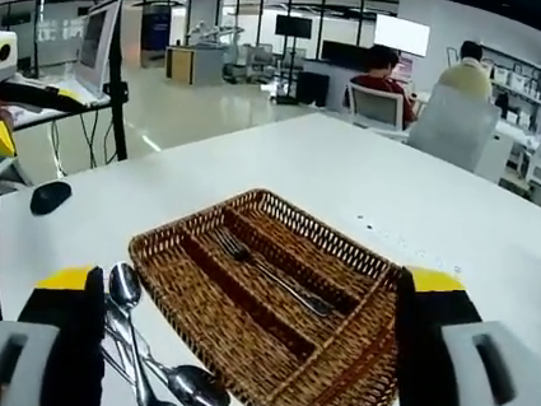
> Which of the stand at (x=96, y=38) or the black mouse at (x=51, y=197) is the shorter distance from the camera?
The black mouse
> Say the depth of the brown wicker cutlery tray at (x=155, y=243).
35.8 centimetres
> What's the z-distance of the surface at (x=50, y=242) from the camera?
33.3 centimetres
> Tell me if the surface at (x=325, y=5) is nearer to the camera than 900 centimetres. Write 1 for yes and 0 for no.
1
> Do you think the surface at (x=139, y=52) or the surface at (x=108, y=12) is closer to the camera?
The surface at (x=108, y=12)
> Do you think the surface at (x=281, y=236) or the fork at (x=270, y=270) is closer to the camera?
The fork at (x=270, y=270)
> Between the surface at (x=353, y=336) and the surface at (x=68, y=242), what's closest to the camera?
The surface at (x=353, y=336)
